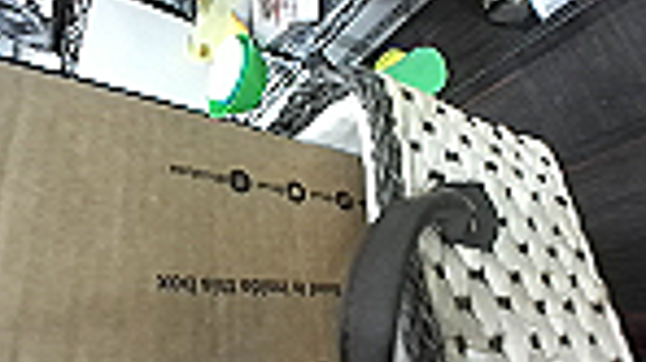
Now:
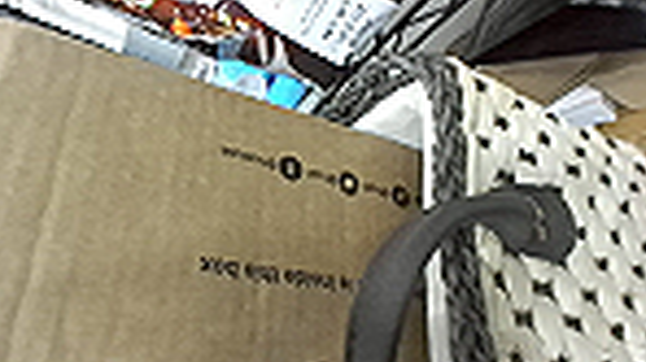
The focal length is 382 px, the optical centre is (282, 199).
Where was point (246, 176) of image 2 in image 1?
[197, 192]
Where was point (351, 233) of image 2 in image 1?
[301, 239]
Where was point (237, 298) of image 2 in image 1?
[197, 313]
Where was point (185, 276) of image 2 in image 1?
[142, 296]
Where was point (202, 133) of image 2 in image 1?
[150, 152]
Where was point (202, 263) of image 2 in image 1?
[159, 281]
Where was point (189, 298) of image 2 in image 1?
[150, 318]
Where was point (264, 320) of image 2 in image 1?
[226, 331]
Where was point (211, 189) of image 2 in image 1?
[164, 208]
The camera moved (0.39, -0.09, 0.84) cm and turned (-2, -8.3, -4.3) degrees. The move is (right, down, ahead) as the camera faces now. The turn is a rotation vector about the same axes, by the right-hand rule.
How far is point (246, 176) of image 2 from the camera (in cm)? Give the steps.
Same point in image 1: (197, 192)
Lens distortion: small
With the camera's turn undone = (197, 192) rotated by (2, 8.3, 4.3) degrees = (255, 175)
Parallax in x = 255 − 246 = 9 px, too small to triangulate
Estimated depth ≈ 19.0 cm
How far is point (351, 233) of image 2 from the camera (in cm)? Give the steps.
Same point in image 1: (301, 239)
Lens distortion: small
With the camera's turn undone = (301, 239) rotated by (2, 8.3, 4.3) degrees = (354, 230)
Parallax in x = 354 − 351 = 3 px, too small to triangulate
Estimated depth ≈ 20.2 cm
